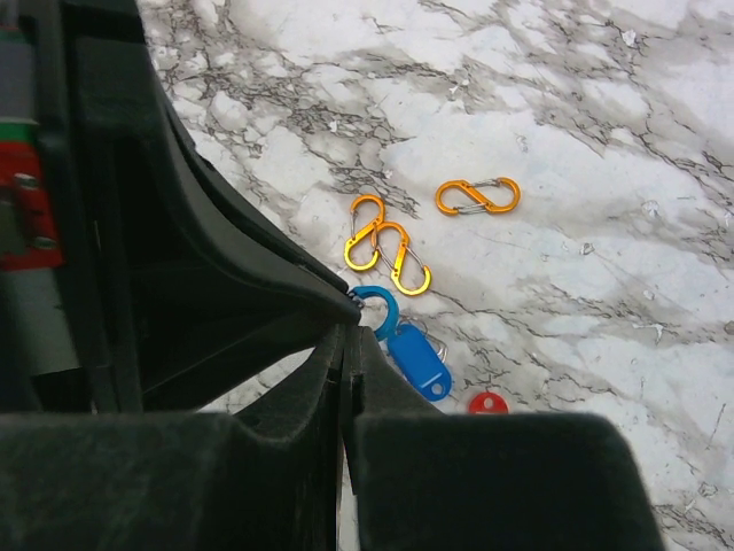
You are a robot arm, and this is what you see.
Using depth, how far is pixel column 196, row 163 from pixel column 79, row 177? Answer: approx 0.05 meters
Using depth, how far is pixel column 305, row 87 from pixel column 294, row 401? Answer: approx 0.29 meters
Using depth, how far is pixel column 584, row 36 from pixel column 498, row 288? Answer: approx 0.19 meters
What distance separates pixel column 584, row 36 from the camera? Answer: 0.30 meters from the camera.
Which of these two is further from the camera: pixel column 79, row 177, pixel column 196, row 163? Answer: Pixel column 196, row 163 is further.
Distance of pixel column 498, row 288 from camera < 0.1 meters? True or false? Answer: False.
